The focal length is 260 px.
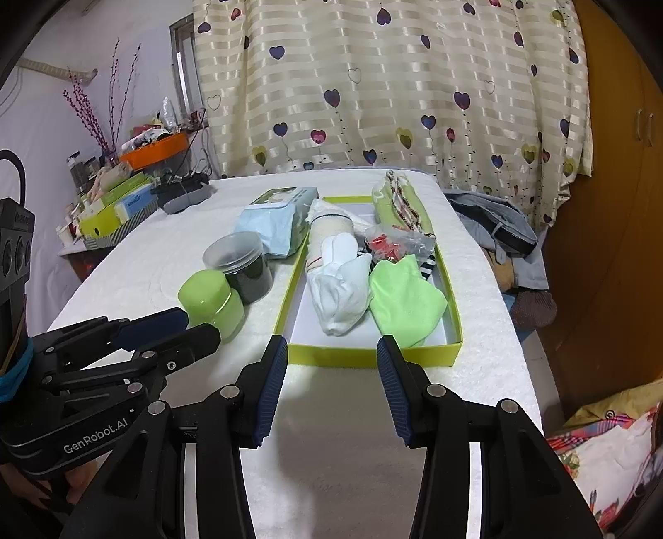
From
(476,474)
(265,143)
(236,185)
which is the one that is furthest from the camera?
(265,143)

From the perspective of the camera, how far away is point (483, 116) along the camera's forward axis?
0.589 meters

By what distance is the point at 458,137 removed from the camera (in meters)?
0.682

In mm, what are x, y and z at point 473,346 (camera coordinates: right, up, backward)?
(131, -62, -201)

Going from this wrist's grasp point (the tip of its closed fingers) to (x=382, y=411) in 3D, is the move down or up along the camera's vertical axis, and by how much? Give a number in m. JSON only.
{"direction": "down", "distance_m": 0.064}

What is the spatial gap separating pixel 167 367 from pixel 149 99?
118.5 centimetres

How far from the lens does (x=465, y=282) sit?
264 mm

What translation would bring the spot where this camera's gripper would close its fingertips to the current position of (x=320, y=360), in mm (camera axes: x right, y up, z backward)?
(-9, -30, -71)

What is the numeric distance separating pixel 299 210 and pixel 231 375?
0.715 ft

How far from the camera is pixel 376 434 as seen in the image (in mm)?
158

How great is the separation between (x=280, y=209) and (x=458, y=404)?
0.293 m

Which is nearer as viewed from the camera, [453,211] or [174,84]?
[453,211]

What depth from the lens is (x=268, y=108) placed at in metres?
0.651

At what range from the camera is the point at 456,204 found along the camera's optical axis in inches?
26.21

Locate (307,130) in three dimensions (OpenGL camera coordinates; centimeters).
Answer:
(-7.0, 46.8, -71.5)

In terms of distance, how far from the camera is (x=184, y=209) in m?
0.563

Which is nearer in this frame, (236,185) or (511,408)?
(511,408)

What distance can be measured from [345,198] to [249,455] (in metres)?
0.367

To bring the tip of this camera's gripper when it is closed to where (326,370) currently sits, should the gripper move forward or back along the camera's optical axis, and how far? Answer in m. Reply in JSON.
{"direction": "forward", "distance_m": 0.076}

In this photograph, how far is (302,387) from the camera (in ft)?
0.638

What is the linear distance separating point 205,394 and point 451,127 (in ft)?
2.989

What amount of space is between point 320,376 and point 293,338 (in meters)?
0.048

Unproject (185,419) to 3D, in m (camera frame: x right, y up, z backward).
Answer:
(-0.046, -0.046, -0.063)

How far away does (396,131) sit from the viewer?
69.8 cm

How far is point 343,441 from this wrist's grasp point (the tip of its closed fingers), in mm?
86

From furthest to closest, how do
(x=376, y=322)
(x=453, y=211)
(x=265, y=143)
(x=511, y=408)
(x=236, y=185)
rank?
(x=265, y=143)
(x=236, y=185)
(x=453, y=211)
(x=376, y=322)
(x=511, y=408)
